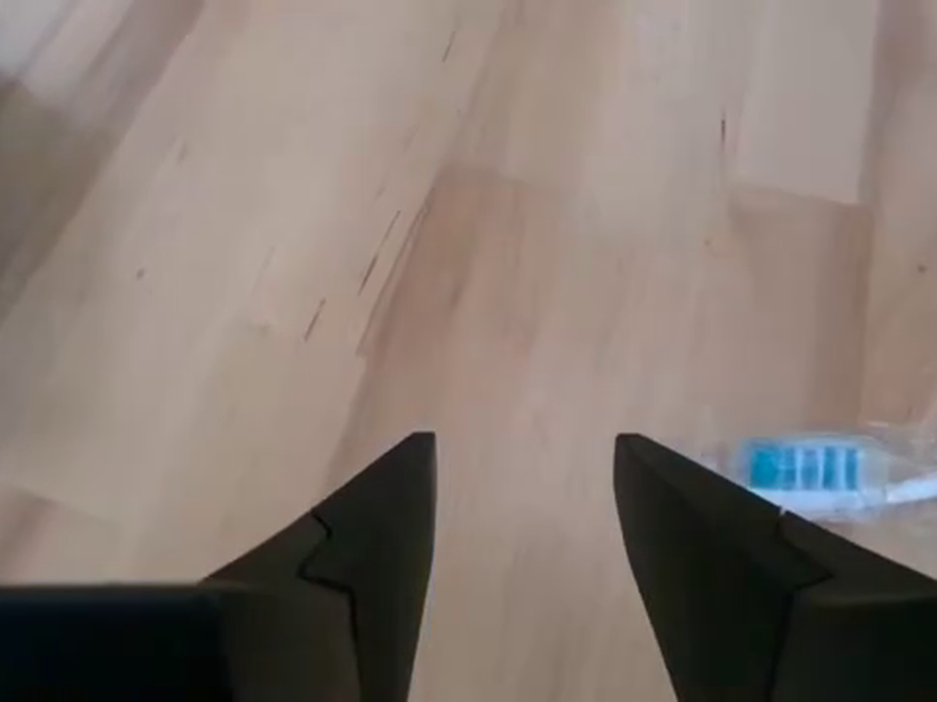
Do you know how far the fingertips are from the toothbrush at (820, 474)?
9.3 centimeters away.
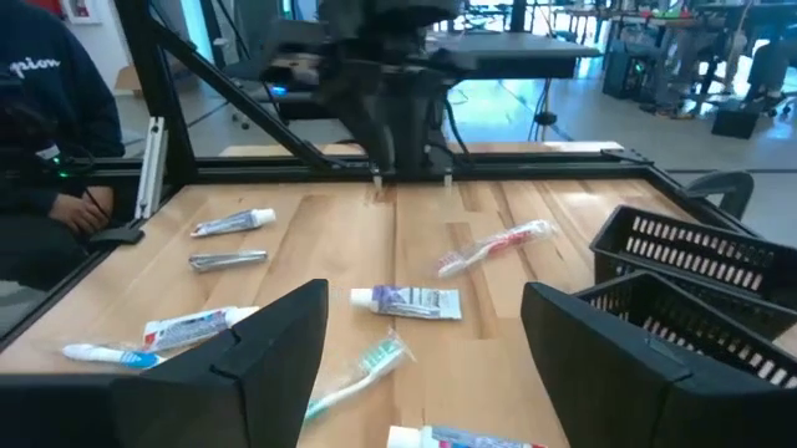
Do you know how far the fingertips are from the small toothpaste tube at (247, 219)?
44.7 centimeters away.
